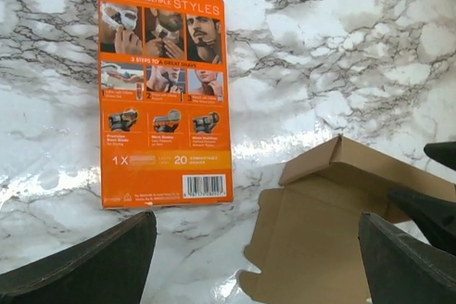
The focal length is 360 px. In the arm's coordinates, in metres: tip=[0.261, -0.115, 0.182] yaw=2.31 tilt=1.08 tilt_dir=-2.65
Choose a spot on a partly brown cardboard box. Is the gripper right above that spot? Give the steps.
Partly brown cardboard box: pixel (302, 248)
Going straight down, the gripper lands at: (179, 224)
Gap right in the image ≈ 0.116 m
Gap up in the image ≈ -0.022 m
Image right, in the arm's axes = (cos(yaw), sin(yaw)) = (cos(2.31), sin(2.31)) = (-0.674, 0.739)
Image up, in the arm's axes = (-sin(yaw), cos(yaw)) = (-0.739, -0.674)
Move = gap right · image right + gap up · image up = 0.116 · (-0.674, 0.739) + (-0.022) · (-0.739, -0.674) = (-0.062, 0.101) m
Goal = tip + move = (0.261, -0.115) + (-0.062, 0.101) = (0.199, -0.014) m
Length of the move = √((-0.062)² + 0.101²) = 0.119 m
Lined up (within 0.02 m)? 0.119 ≥ 0.02, so no
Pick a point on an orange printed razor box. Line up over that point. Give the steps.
Orange printed razor box: pixel (162, 57)
Going straight down, the gripper lands at: (179, 224)
Gap right in the image ≈ -0.024 m
Gap up in the image ≈ 0.130 m
Image right, in the arm's axes = (cos(yaw), sin(yaw)) = (cos(2.31), sin(2.31)) = (-0.674, 0.739)
Image up, in the arm's axes = (-sin(yaw), cos(yaw)) = (-0.739, -0.674)
Move = gap right · image right + gap up · image up = -0.024 · (-0.674, 0.739) + 0.130 · (-0.739, -0.674) = (-0.080, -0.105) m
Goal = tip + move = (0.261, -0.115) + (-0.080, -0.105) = (0.181, -0.220) m
Length of the move = √((-0.080)² + (-0.105)²) = 0.132 m
Lined up already (within 0.02 m)? 0.132 ≥ 0.02, so no
